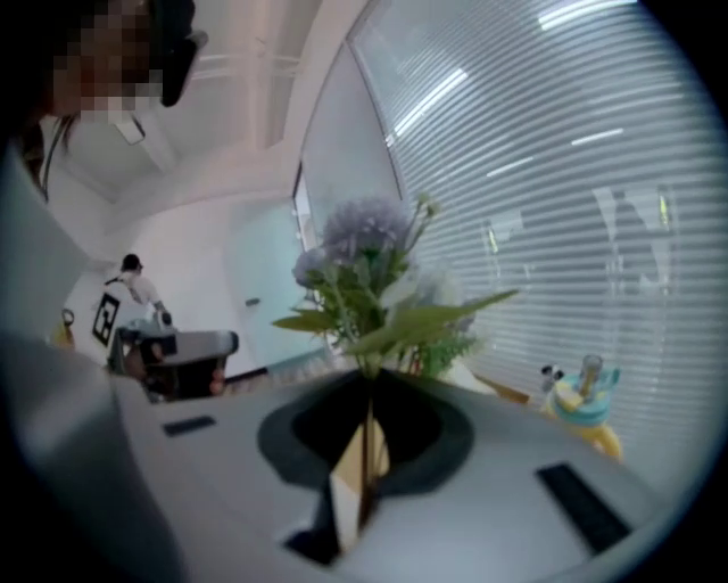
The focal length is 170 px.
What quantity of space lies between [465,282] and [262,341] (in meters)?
2.37

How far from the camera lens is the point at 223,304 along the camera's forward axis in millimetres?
1758

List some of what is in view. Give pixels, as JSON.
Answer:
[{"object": "flowers", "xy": [366, 255]}]

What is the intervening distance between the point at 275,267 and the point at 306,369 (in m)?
1.40

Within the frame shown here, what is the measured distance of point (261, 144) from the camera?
1902mm

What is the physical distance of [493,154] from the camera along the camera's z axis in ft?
0.83

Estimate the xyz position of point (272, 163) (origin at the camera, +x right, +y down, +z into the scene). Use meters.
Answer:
(-1.420, -1.852, 2.028)

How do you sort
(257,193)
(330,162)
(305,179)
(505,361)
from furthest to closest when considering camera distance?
(257,193) > (305,179) > (330,162) > (505,361)

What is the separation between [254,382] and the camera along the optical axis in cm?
189.5

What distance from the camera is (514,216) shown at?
26.3 centimetres

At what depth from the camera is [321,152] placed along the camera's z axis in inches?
38.12

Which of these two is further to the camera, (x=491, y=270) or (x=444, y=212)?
(x=444, y=212)

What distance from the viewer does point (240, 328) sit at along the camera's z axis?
1851mm

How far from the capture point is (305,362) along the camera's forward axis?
7.285 feet

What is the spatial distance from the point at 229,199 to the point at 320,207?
5.547 feet

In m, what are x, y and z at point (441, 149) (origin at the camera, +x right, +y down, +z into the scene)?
(0.190, -0.354, 0.349)

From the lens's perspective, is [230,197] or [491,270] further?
[230,197]

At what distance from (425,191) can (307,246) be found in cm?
214.4
